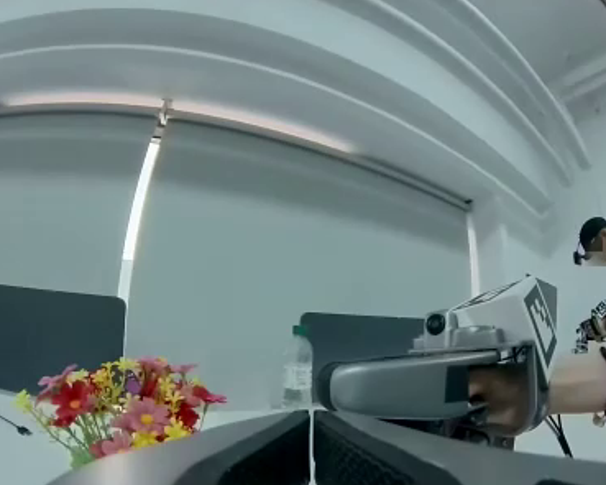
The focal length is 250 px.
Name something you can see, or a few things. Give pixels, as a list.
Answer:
- flowers (123, 406)

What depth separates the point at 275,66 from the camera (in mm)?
909

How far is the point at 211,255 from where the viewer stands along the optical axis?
2.706 ft

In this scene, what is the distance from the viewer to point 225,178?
0.920 meters

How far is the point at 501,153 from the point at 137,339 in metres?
2.083

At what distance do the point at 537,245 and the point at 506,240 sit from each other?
655 mm

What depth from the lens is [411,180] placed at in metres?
1.281

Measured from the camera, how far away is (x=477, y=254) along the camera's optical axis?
136.3 centimetres

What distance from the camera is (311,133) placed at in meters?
1.089

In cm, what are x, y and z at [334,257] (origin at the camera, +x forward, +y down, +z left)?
(99.6, 5.8, -12.6)

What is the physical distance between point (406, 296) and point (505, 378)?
1.064m

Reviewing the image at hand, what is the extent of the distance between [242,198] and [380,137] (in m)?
0.696

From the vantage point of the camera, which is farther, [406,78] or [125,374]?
[406,78]

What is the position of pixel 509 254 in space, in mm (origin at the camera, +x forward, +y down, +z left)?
(1283, 18, -1288)

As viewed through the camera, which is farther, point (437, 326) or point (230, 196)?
point (230, 196)

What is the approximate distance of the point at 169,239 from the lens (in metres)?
0.793

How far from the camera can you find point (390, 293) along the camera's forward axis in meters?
1.057

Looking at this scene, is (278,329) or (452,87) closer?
(278,329)
